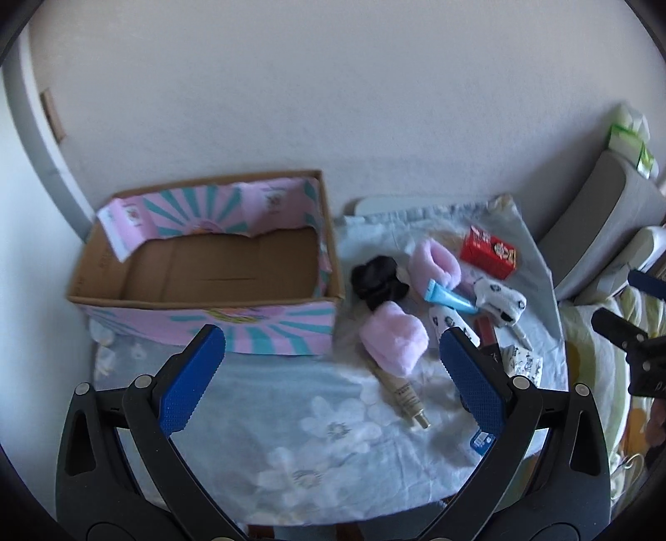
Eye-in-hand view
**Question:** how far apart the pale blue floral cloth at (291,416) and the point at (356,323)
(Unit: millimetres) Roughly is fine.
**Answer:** Approximately 133 mm

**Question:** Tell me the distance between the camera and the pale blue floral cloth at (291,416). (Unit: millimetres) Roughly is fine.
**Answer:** Approximately 246 mm

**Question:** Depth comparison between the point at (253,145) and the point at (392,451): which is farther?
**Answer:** The point at (253,145)

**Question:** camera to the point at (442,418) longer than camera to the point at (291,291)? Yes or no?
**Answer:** No

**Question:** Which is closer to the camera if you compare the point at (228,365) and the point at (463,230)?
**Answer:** The point at (228,365)

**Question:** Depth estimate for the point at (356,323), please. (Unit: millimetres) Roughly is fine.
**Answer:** Approximately 300 mm

